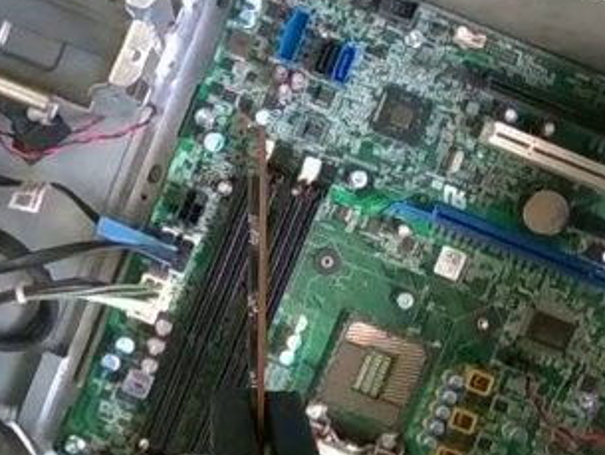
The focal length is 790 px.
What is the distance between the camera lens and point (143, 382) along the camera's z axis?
13.49 inches

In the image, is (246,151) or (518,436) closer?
(246,151)

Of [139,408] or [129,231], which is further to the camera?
[139,408]

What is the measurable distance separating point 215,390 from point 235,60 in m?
0.144

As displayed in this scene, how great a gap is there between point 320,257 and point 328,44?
9.2 cm

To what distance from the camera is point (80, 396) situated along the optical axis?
1.140 ft

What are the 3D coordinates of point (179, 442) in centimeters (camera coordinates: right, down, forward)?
(-5.5, 9.4, 34.8)

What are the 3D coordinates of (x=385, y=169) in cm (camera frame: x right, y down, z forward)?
(3.6, -2.6, 35.1)

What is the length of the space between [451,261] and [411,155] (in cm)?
5.0

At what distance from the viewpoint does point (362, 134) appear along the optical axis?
1.141ft

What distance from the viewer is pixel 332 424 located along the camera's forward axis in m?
0.361

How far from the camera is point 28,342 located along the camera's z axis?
345mm

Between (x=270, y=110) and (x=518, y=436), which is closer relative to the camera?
(x=270, y=110)

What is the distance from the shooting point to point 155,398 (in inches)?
13.56

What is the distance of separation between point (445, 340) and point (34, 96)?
22.7 centimetres

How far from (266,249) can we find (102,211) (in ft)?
0.250

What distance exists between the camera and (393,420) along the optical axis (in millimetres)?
362

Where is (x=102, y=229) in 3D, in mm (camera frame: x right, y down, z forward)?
(-85, 1, 326)

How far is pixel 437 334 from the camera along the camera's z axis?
0.363m

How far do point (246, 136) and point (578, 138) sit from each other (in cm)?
14.4

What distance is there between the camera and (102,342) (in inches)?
13.63
